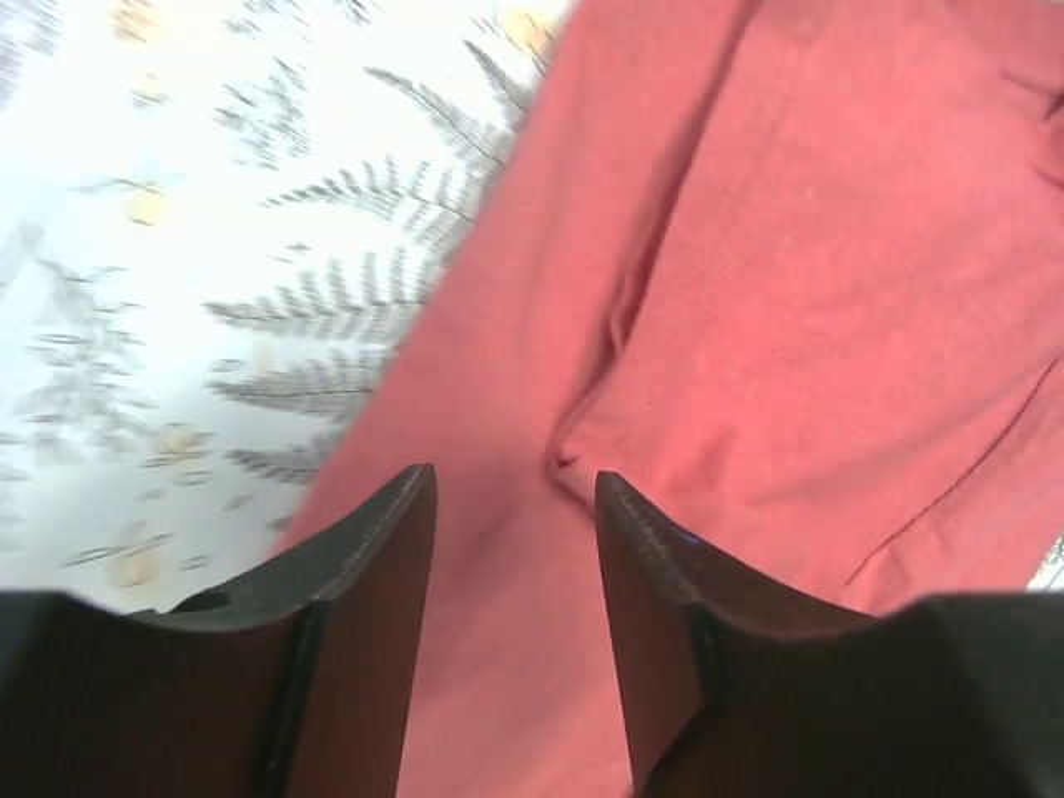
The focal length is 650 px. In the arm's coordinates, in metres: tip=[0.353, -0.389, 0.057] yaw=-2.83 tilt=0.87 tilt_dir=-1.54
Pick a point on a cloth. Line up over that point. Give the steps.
Cloth: pixel (755, 278)
Going straight down, the gripper lands at: (477, 464)
Error right in the picture: about 0.088 m
Error up in the picture: about 0.055 m
Picture right, in the arm's axes = (cos(yaw), sin(yaw)) = (cos(-2.83), sin(-2.83)) = (-0.952, -0.307)
Picture up, in the arm's axes = (-sin(yaw), cos(yaw)) = (0.307, -0.952)
Move = error right * picture right + error up * picture up = 0.088 * (-0.952, -0.307) + 0.055 * (0.307, -0.952) = (-0.067, -0.079) m
Goal = tip + move = (0.353, -0.389) + (-0.067, -0.079) = (0.286, -0.468) m
Length of the move = sqrt((-0.067)^2 + (-0.079)^2) = 0.104 m
Lined up before moving (within 0.02 m)? 0.104 >= 0.02, so no
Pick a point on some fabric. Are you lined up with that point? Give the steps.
Fabric: pixel (245, 182)
Going straight down, the gripper lands at: (477, 464)
Error right in the picture: about -0.059 m
Error up in the picture: about 0.072 m
Picture right, in the arm's axes = (cos(yaw), sin(yaw)) = (cos(-2.83), sin(-2.83)) = (-0.952, -0.307)
Picture up, in the arm's axes = (-sin(yaw), cos(yaw)) = (0.307, -0.952)
Move = error right * picture right + error up * picture up = -0.059 * (-0.952, -0.307) + 0.072 * (0.307, -0.952) = (0.078, -0.050) m
Goal = tip + move = (0.353, -0.389) + (0.078, -0.050) = (0.431, -0.439) m
Length of the move = sqrt(0.078^2 + (-0.050)^2) = 0.093 m
Lined up (within 0.02 m)? 0.093 >= 0.02, so no
